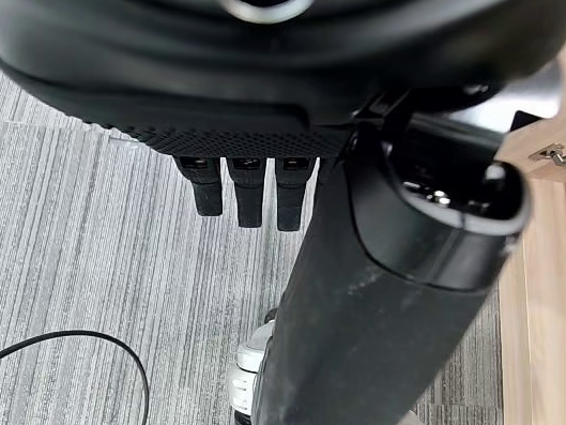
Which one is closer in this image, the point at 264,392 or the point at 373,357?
the point at 373,357

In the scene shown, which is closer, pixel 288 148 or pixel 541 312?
pixel 288 148

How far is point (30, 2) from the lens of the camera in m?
0.04

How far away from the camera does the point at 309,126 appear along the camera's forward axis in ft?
0.22

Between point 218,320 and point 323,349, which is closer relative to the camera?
point 323,349

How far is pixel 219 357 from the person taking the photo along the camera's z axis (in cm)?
59.7

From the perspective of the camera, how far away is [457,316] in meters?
0.07

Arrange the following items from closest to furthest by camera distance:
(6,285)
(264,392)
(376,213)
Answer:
1. (376,213)
2. (264,392)
3. (6,285)

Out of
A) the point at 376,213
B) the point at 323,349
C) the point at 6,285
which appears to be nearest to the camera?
the point at 376,213

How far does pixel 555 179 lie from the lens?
0.67 meters

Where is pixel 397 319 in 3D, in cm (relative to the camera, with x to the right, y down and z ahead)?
(2.4, 2.2, 6.8)

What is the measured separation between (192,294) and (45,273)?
0.26m

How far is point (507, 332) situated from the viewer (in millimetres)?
651

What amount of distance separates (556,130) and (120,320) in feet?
2.72

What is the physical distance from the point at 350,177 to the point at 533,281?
0.75 meters

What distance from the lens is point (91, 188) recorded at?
2.043ft

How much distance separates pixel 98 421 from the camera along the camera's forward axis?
55.3 centimetres

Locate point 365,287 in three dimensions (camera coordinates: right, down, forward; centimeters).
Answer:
(1.7, 1.5, 6.8)

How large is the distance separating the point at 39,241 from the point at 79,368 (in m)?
0.24

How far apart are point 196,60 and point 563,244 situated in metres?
0.83

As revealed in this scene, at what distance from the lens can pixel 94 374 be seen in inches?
22.24

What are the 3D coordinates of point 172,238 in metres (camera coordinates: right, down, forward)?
(-0.213, 0.049, 0.625)

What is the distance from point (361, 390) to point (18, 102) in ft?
2.69
